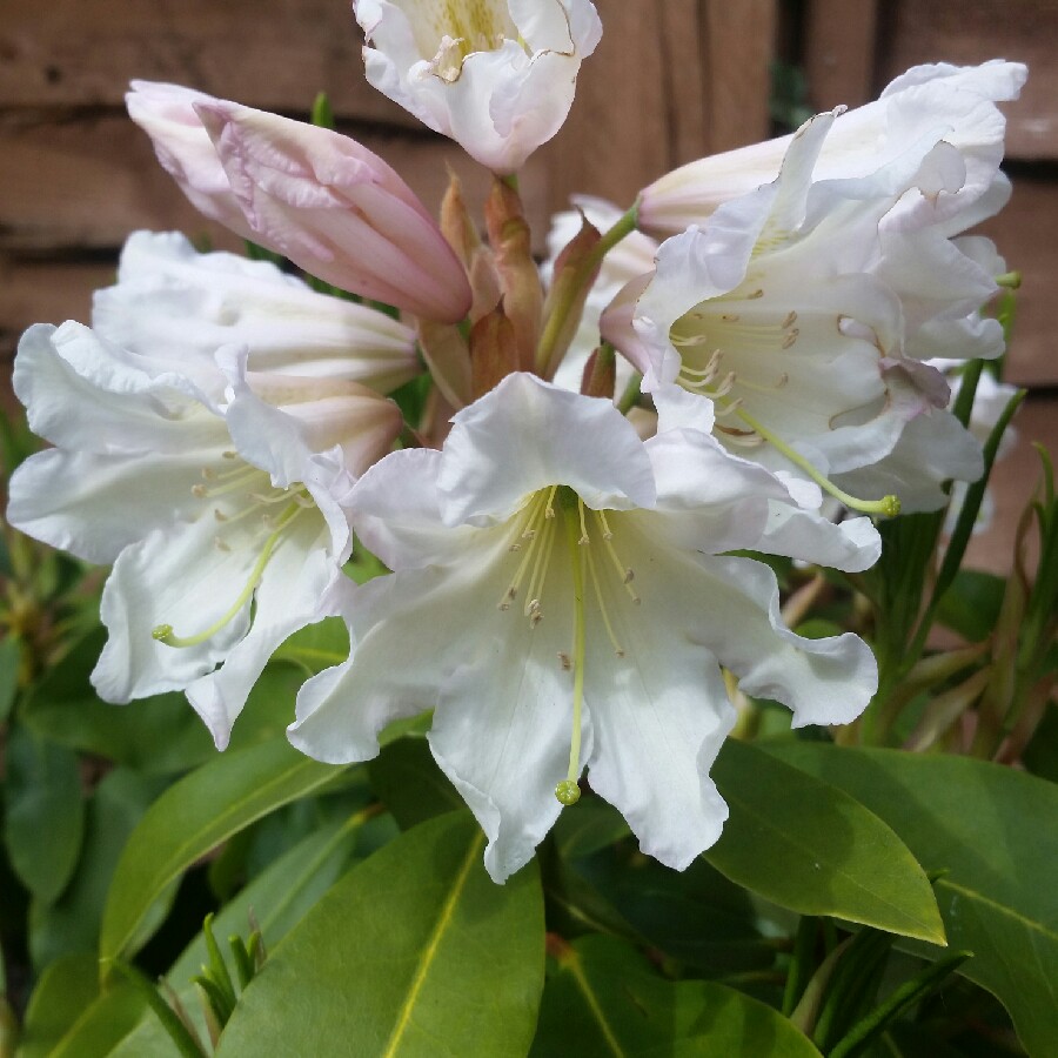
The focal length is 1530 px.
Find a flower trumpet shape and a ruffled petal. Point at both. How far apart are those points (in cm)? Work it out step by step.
Flower trumpet shape: pixel (576, 614), depth ≈ 26.4 cm
Ruffled petal: pixel (269, 627), depth ≈ 25.0 cm
Gap across the image ≈ 5.1 cm
Depth gap = 26.4 − 25.0 = 1.4 cm
Total distance = √(gap across the image² + depth gap²) = √(5.1² + 1.4²) = 5.3 cm
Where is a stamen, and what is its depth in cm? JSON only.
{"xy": [578, 561], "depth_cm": 26.9}
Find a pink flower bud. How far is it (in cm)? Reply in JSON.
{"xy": [306, 198], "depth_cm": 25.4}
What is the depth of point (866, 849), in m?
0.255
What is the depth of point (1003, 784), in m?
0.280
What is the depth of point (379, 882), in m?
0.271
